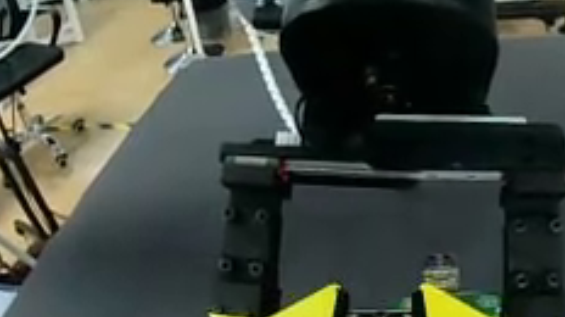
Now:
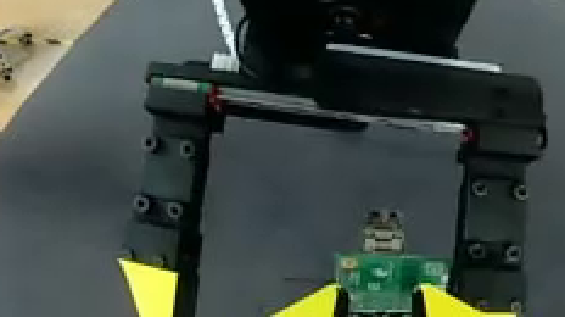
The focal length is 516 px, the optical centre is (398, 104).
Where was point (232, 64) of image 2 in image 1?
[294, 139]
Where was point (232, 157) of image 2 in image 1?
[302, 219]
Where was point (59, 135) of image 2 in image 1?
[127, 213]
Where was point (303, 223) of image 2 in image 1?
[368, 277]
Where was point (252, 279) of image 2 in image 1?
out of view
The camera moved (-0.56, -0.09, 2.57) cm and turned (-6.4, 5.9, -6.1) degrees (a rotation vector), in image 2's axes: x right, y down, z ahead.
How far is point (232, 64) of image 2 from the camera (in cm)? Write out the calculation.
Match in image 1: (294, 139)
Lens distortion: too large to triangulate
Depth ~ 17.5 cm
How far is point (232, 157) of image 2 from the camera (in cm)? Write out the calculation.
Match in image 1: (302, 219)
Lens distortion: too large to triangulate
Depth ~ 43.1 cm
